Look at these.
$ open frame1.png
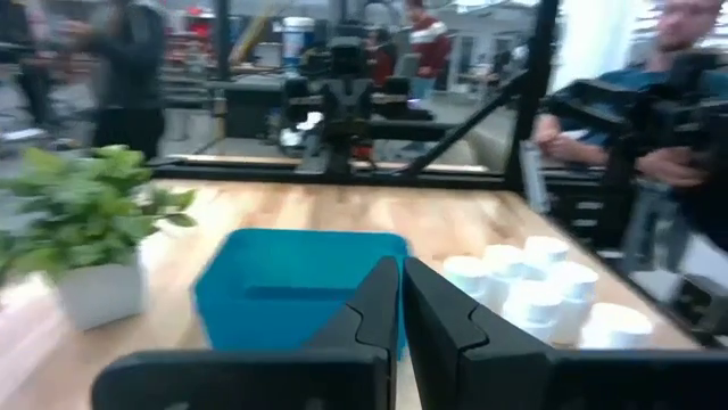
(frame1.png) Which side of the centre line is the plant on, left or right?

Left

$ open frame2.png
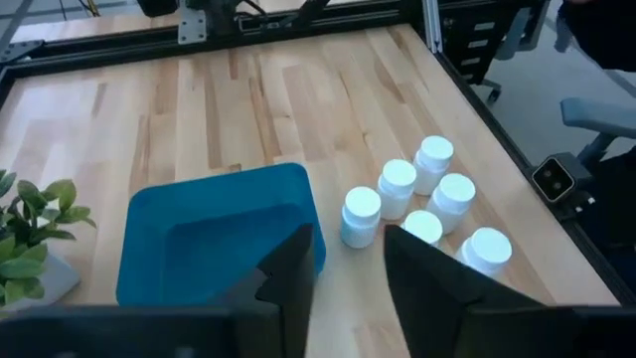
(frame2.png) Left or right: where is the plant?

Left

